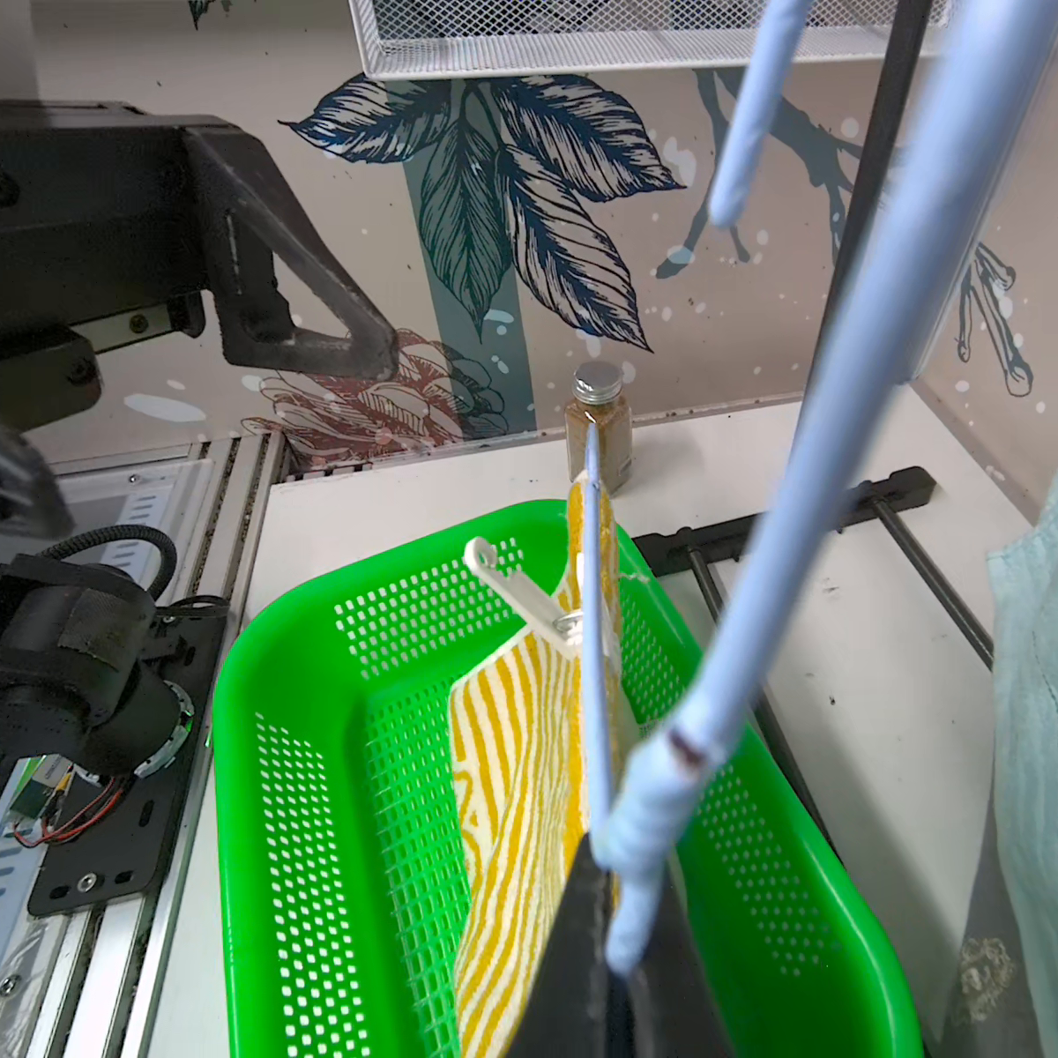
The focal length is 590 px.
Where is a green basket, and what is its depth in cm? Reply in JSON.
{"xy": [338, 813], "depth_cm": 38.1}
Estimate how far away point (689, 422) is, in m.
0.653
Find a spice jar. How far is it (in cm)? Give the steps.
Position in the image: (597, 387)
Edge pixels: (566, 428), (631, 425)
Size in pixels = sqrt((631 - 566)^2 + (428 - 425)^2) = 65 px
Physical size ≈ 5.8 cm
Depth = focal length * physical size / size in pixels = 590 * 5.8 / 65 = 52.6 cm
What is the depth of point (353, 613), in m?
0.407
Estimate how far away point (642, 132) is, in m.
0.526
